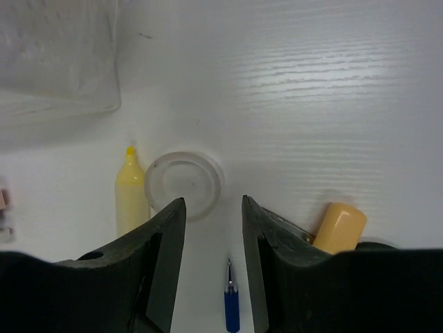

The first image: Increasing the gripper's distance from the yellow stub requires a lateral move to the left.
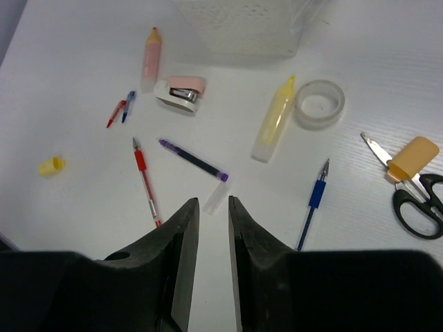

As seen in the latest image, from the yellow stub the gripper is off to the left.
